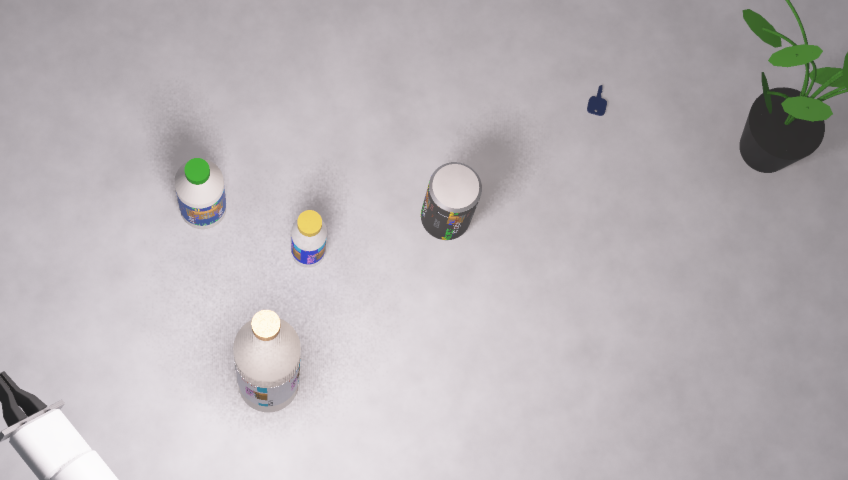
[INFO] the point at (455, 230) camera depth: 1.87 m
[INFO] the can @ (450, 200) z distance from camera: 1.79 m
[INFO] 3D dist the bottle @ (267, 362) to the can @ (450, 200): 0.33 m
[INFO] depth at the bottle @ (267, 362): 1.61 m
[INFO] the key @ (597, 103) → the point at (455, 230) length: 0.28 m
